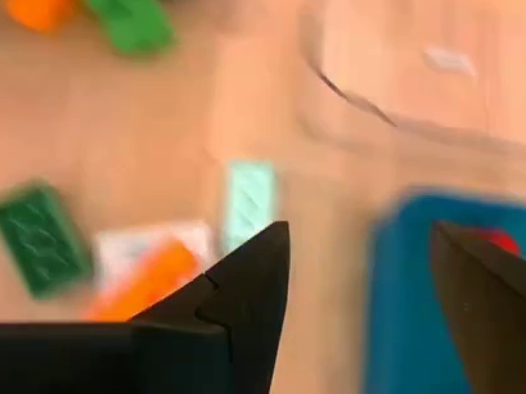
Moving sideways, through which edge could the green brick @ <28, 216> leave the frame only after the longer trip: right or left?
right
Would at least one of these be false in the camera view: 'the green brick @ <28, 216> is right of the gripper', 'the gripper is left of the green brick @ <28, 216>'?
yes
